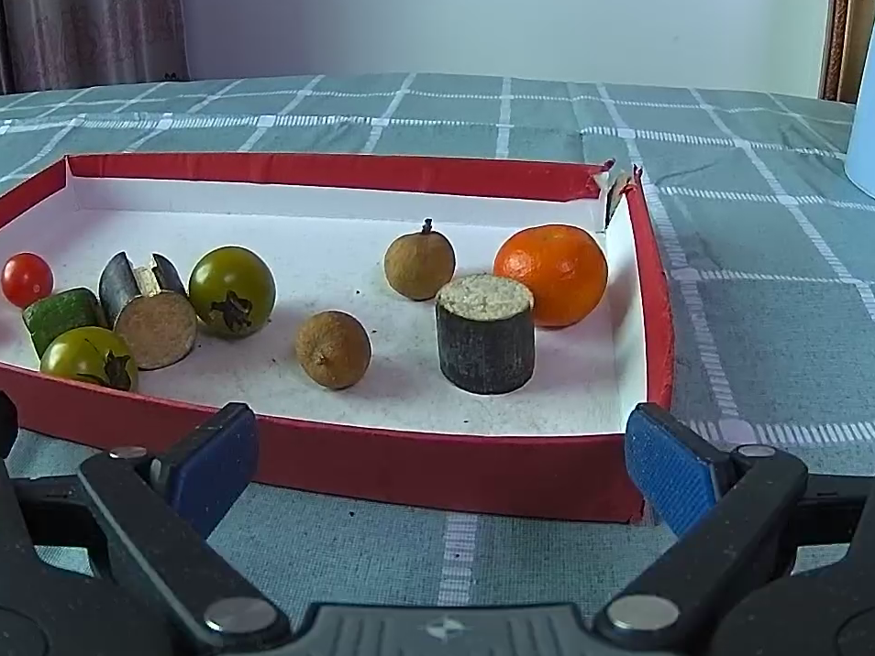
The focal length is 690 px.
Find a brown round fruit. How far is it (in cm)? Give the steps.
Pixel: (330, 344)
Edges: (305, 320), (362, 377)
Apparent span = √((362 - 305)² + (377 - 320)²) = 81 px
Real span ≈ 2.7 cm
Distance from the camera = focal length · real span / apparent span = 690 · 2.7 / 81 = 23.0 cm
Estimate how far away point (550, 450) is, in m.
0.165
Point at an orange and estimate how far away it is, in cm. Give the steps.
Pixel: (559, 261)
Edges: (523, 230), (590, 312)
Apparent span = √((590 - 523)² + (312 - 230)²) = 106 px
Real span ≈ 4.1 cm
Distance from the camera = focal length · real span / apparent span = 690 · 4.1 / 106 = 26.7 cm
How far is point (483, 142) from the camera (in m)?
0.468
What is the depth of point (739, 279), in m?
0.299
